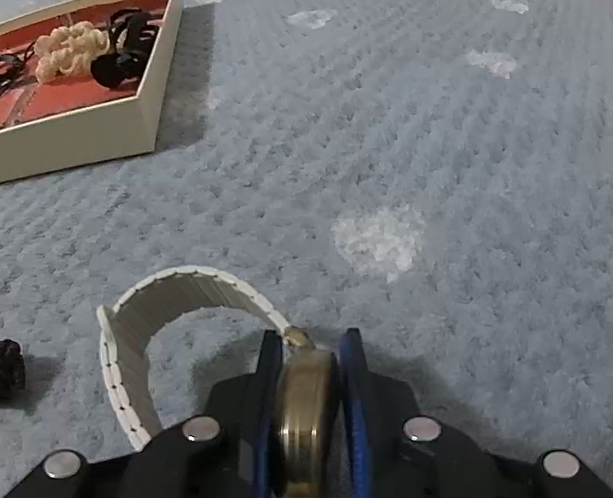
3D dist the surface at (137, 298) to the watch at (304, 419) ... 6.8cm
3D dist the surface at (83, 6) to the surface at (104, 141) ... 24.8cm
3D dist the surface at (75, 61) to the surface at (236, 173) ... 18.3cm
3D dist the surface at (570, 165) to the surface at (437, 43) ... 14.3cm
